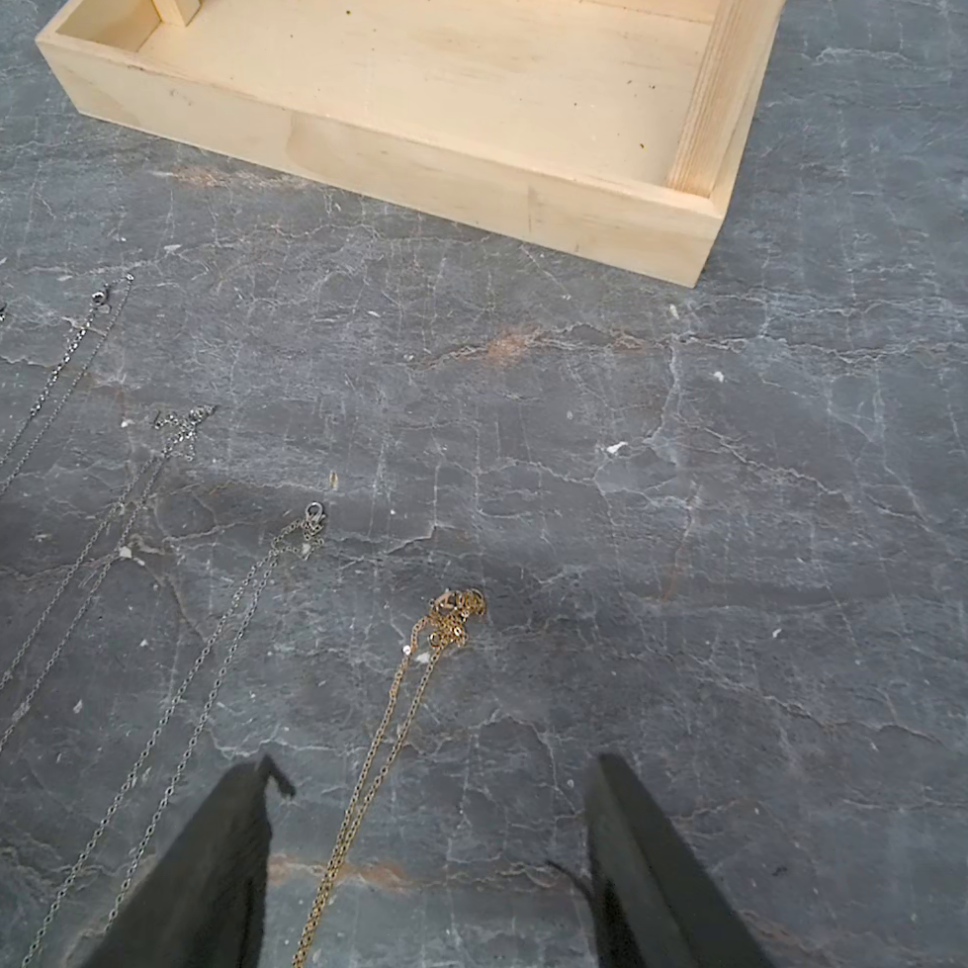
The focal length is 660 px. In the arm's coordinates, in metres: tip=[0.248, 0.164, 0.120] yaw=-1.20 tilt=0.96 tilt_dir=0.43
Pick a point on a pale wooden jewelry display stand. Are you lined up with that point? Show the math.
Pale wooden jewelry display stand: pixel (416, 70)
Where the gripper would land if it went straight down: (460, 823)
Gap right in the image ≈ -0.015 m
Gap up in the image ≈ 0.303 m
Image right, in the arm's axes = (cos(yaw), sin(yaw)) = (cos(-1.20), sin(-1.20)) = (0.362, -0.932)
Image up, in the arm's axes = (-sin(yaw), cos(yaw)) = (0.932, 0.362)
Move = gap right * image right + gap up * image up = -0.015 * (0.362, -0.932) + 0.303 * (0.932, 0.362) = (0.277, 0.124) m
Target = tip + move = (0.248, 0.164) + (0.277, 0.124) = (0.525, 0.288) m
Length of the move = sqrt(0.277^2 + 0.124^2) = 0.303 m
Lined up (within 0.02 m)? 0.303 >= 0.02, so no
